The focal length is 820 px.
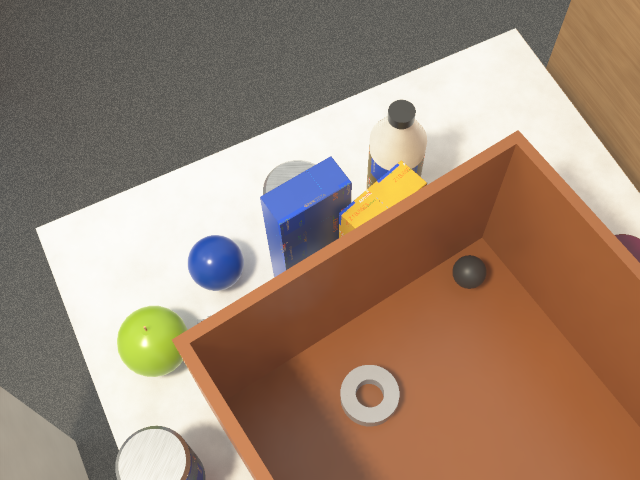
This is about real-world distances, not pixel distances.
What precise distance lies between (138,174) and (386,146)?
50.98 inches

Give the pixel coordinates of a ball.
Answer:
(469, 272)

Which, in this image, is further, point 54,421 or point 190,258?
point 54,421

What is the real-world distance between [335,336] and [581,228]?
1.034 feet

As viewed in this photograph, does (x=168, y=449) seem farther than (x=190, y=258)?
No

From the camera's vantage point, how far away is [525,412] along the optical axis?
925mm

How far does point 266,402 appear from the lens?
93.6 cm

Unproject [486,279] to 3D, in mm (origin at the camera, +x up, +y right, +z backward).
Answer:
(-48, 201, -996)

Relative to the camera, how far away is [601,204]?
1040mm

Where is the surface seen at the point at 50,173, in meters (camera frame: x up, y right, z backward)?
(0.170, -0.688, -2.100)

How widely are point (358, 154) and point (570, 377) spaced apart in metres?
0.38

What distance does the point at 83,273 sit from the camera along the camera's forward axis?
1012mm

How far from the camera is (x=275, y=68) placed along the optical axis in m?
2.23

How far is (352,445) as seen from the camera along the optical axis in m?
0.91

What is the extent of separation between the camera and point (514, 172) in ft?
2.82

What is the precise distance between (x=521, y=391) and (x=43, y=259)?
4.582ft

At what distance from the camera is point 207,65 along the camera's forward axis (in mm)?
2238

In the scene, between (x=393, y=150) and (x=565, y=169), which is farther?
(x=565, y=169)
